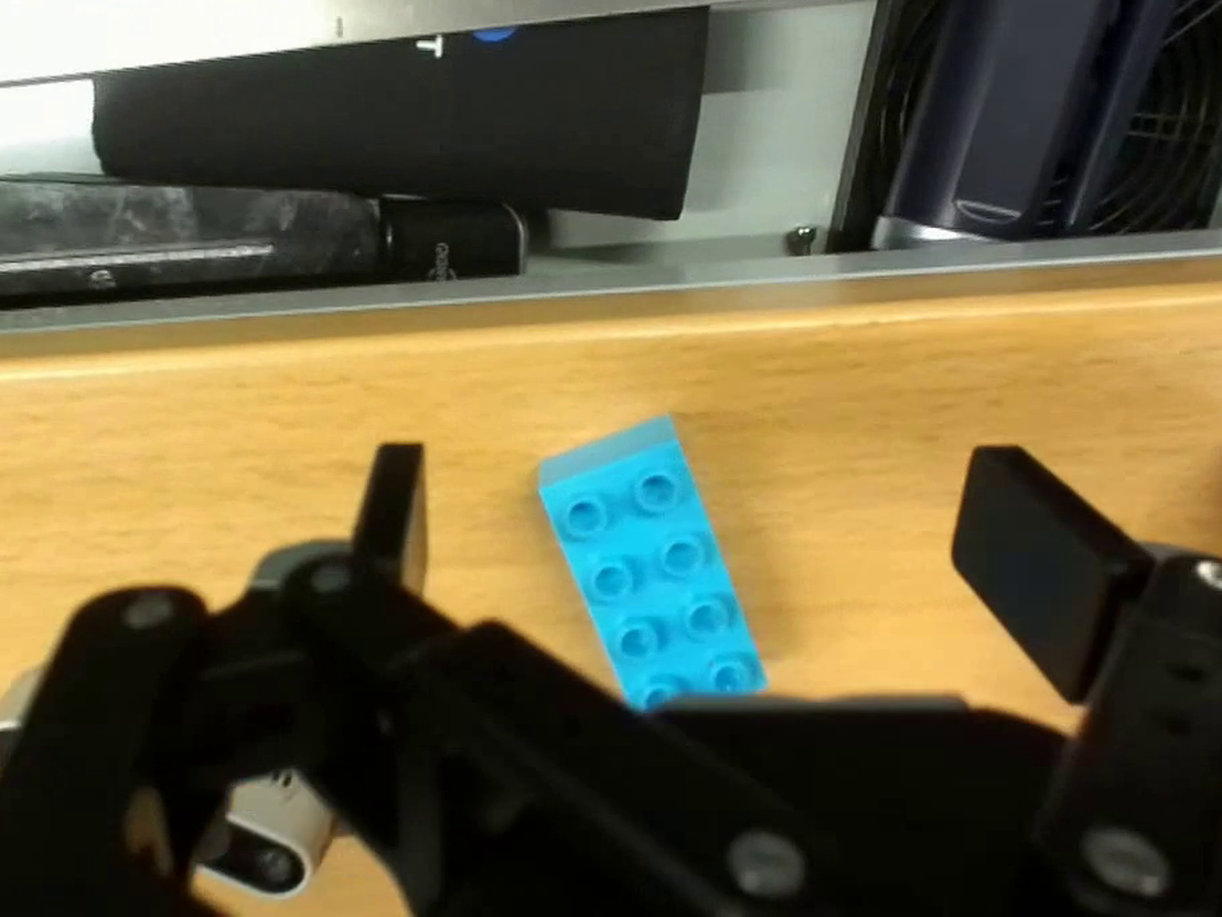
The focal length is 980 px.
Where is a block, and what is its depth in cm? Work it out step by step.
Position in the image: (647, 567)
Edges: (583, 601), (720, 549)
Apparent span = √((720 − 583)² + (601 − 549)²) = 147 px
True span ≈ 3.2 cm
Distance = focal length × true span / apparent span = 980 × 3.2 / 147 = 21.3 cm
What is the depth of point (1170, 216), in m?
0.352
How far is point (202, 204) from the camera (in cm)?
34.3
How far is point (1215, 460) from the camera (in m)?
0.230
